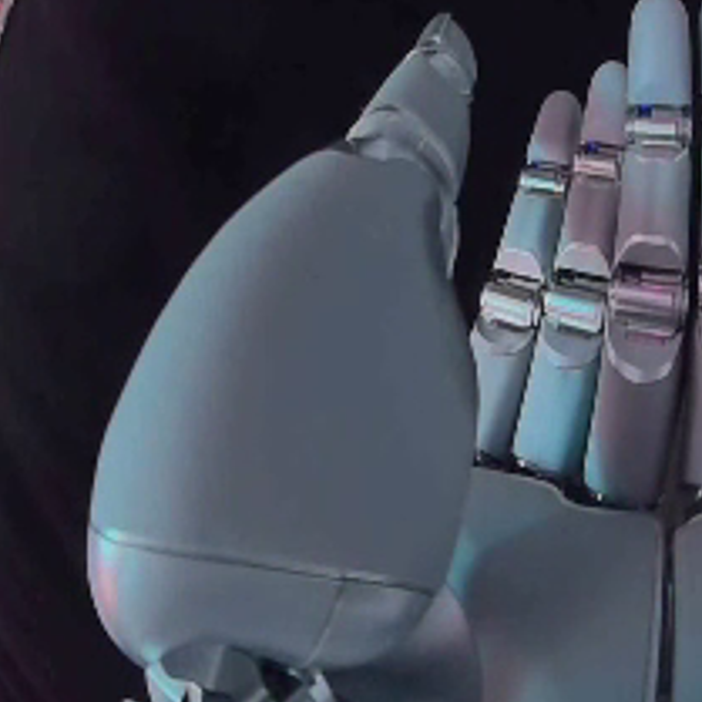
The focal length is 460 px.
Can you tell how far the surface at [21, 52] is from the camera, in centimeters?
92.0 cm.
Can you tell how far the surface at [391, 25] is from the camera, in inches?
23.4 in.
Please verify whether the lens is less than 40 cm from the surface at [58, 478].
No.
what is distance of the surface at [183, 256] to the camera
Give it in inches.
29.4 in.
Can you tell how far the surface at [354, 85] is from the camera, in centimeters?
62.2 cm.
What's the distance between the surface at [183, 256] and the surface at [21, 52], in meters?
0.745 m.
